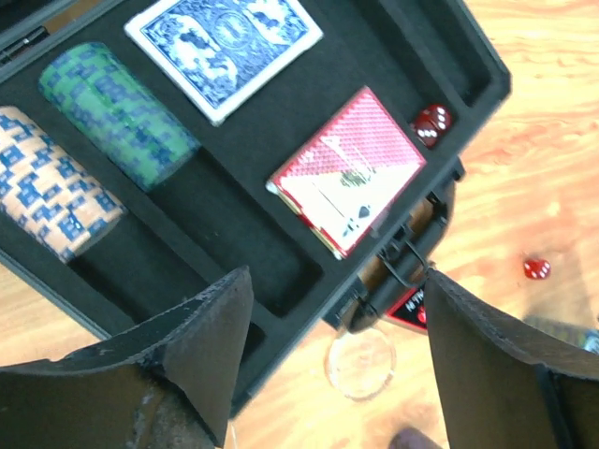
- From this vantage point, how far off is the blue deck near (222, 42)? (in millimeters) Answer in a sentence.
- Relative to the camera, the blue deck near (222, 42) sits at a depth of 230 mm.
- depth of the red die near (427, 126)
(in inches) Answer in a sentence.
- The red die near (427, 126) has a depth from the camera of 11.3 in.
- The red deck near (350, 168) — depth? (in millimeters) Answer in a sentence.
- The range from the camera to the red deck near (350, 168) is 252 mm.
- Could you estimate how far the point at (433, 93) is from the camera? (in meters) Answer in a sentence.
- Relative to the camera, the point at (433, 93) sits at a depth of 0.292 m.
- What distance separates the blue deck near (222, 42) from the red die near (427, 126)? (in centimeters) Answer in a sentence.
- Measured in 3D, the distance from the blue deck near (222, 42) to the red die near (427, 126) is 15.0 cm.
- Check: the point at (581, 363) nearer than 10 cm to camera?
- yep
